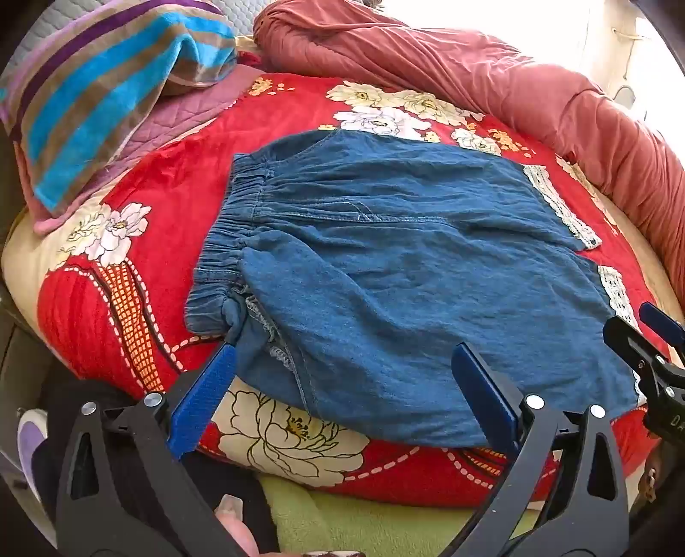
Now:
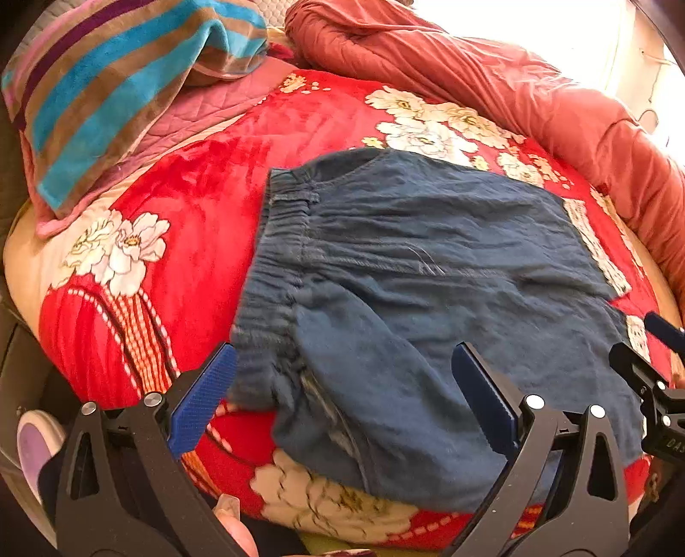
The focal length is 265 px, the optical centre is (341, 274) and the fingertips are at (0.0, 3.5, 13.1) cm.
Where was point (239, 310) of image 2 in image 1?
[201, 256]
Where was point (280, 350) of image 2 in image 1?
[230, 281]
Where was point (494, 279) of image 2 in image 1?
[433, 223]
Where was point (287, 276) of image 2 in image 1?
[240, 229]
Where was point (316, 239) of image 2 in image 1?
[267, 201]
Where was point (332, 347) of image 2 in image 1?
[271, 274]
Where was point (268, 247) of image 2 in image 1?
[228, 211]
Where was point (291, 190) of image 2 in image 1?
[250, 169]
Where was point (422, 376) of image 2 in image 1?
[356, 300]
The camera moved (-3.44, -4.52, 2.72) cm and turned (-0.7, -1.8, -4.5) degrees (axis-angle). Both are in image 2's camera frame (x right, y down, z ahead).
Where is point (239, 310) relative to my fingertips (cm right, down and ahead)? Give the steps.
Same point in image 1: (201, 256)
Lens distortion: too large to triangulate
Depth ≈ 15.2 cm
Right of the camera ≈ -6.3 cm
Down from the camera ≈ 2.2 cm
From the fingertips = (right, down, depth) - fingertips = (-6.3, 2.2, 15.2) - (0.0, 3.5, 13.1) = (-6.3, -1.3, 2.1) cm
Is that point where the fingertips would close? no
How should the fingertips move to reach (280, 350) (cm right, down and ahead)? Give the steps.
Same point in image 1: (230, 281)
Lens distortion: small
Corrected for the turn = (230, 281) rotated by (0.7, 1.8, 4.5) degrees = (240, 269)
Parallax in y = 269 - 350 = -81 px
Pixels from centre = 269 - 274 = -5 px
Depth = (focal length · move down - pixels from centre · move ahead) / parallax = (265 · (-4.52) - (-5) · 2.72) / (-81) = (-1197.8 - (-13.6)) / (-81) = -1184.2 / (-81) = 14.6 cm
Right of the camera ≈ -3.6 cm
Down from the camera ≈ 4.5 cm
From the fingertips = (right, down, depth) - fingertips = (-3.6, 4.5, 14.6) - (0.0, 3.5, 13.1) = (-3.6, 1.0, 1.5) cm
Is that point where the fingertips would close? maybe
